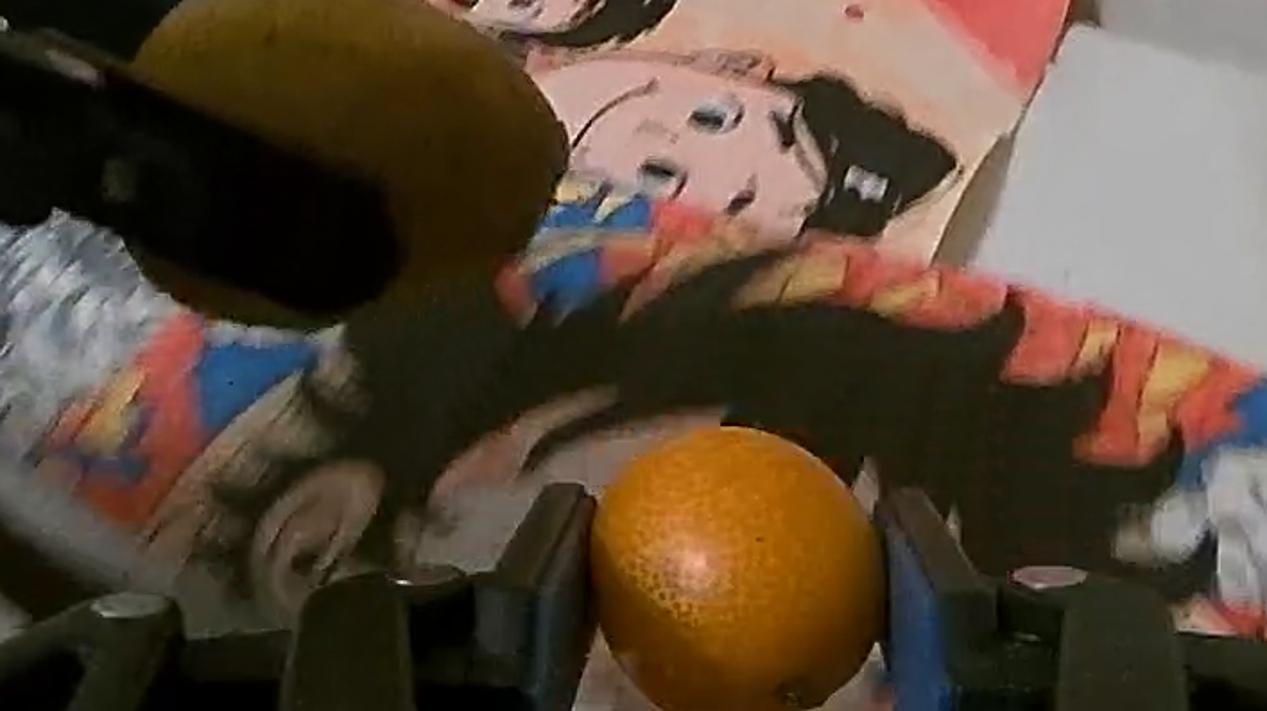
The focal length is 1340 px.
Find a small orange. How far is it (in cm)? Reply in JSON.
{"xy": [735, 563], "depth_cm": 12.6}
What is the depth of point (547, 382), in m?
0.262
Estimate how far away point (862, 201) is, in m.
0.325
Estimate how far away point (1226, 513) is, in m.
0.238
